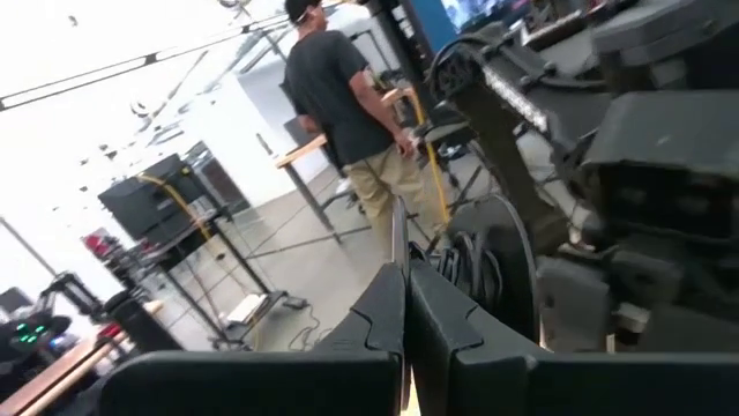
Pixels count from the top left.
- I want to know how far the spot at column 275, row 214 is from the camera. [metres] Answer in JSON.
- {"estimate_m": 5.634}
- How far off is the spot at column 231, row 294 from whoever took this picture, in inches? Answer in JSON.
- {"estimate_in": 137.0}
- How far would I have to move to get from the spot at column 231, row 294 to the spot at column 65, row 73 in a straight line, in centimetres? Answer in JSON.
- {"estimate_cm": 232.1}
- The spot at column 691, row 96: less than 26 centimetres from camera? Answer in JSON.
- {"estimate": true}
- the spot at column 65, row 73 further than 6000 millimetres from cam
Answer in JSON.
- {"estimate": false}
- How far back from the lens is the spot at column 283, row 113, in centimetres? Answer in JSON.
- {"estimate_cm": 566.5}
